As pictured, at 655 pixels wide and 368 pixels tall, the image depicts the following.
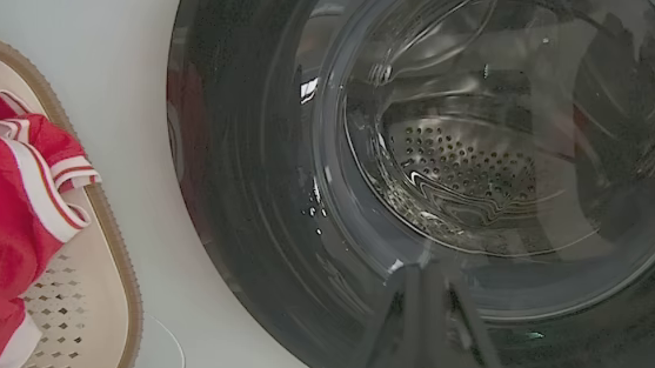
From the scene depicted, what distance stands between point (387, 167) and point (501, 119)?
0.314ft

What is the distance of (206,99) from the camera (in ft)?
1.290

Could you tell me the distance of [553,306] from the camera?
43.2 centimetres

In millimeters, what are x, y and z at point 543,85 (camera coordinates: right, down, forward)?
(157, -72, 403)

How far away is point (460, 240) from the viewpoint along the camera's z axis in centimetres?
45.9

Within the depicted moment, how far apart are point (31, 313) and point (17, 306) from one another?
0.064 m

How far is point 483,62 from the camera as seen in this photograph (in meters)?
0.407

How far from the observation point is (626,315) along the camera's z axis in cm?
40.7

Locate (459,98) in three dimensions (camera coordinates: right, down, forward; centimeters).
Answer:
(9.8, -6.4, 42.2)

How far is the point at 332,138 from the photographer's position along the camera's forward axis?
0.432 meters

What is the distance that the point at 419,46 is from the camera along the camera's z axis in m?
0.410

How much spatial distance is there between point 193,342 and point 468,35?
34.3 centimetres

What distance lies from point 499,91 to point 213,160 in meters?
0.208

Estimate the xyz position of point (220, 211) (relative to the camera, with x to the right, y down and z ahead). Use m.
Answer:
(-0.071, 0.019, 0.414)

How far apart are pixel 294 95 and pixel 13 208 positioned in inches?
7.09

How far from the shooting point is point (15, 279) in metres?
0.378

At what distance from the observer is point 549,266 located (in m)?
0.442

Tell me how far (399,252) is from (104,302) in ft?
0.736
